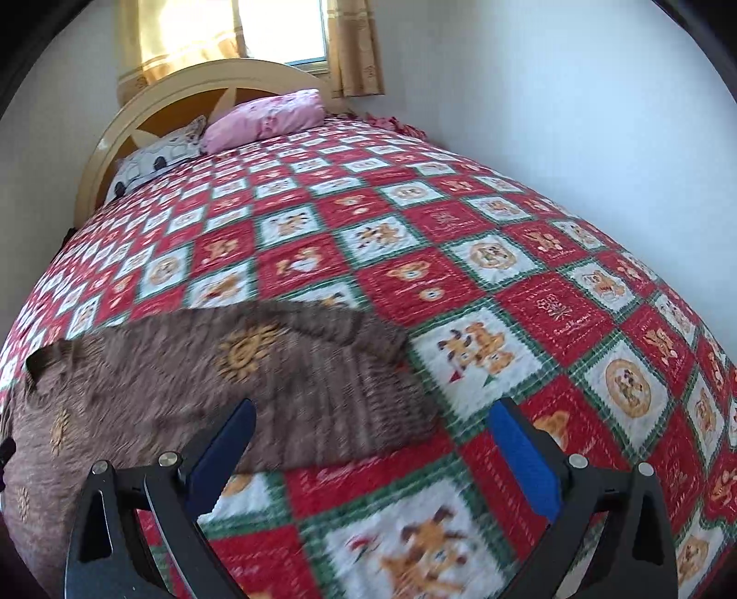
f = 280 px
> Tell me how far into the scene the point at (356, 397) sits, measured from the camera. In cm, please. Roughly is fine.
I'd say 15 centimetres.
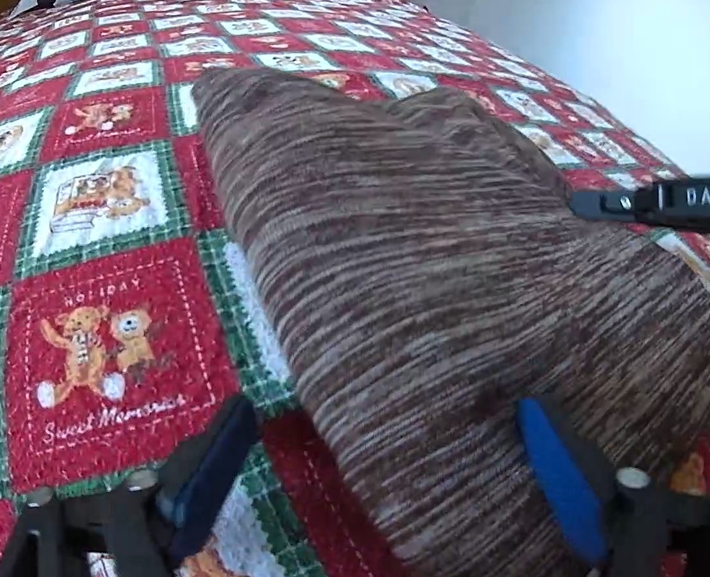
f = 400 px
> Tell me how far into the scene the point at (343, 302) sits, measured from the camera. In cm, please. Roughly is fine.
I'd say 12 centimetres.
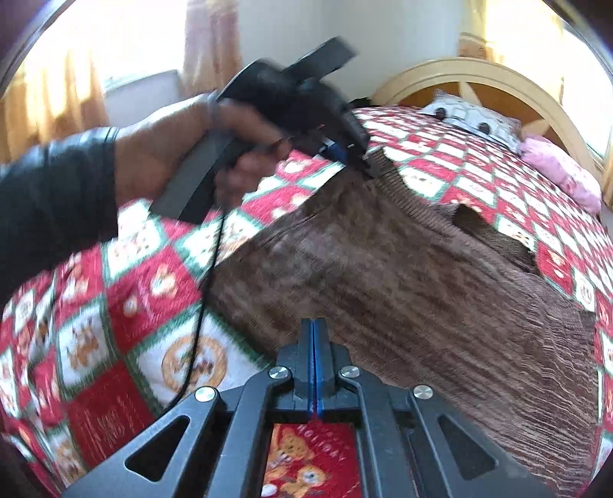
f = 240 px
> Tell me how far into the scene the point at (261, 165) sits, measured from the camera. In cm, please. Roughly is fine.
I'd say 16 centimetres.
